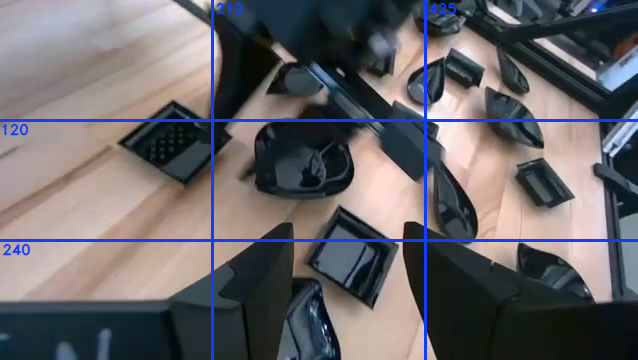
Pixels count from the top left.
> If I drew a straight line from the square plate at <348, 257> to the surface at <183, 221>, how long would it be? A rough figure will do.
5 inches
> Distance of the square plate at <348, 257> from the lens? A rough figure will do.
10 inches
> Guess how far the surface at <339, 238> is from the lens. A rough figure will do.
11 inches
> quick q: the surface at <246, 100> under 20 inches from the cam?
yep
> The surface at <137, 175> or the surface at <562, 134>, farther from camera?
the surface at <562, 134>
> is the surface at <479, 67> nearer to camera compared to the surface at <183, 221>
nope
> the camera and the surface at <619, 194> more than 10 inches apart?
yep
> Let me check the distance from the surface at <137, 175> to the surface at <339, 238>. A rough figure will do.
7 inches
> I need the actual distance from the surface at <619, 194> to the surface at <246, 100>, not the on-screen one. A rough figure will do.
22 inches
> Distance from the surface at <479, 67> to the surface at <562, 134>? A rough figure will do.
7 inches
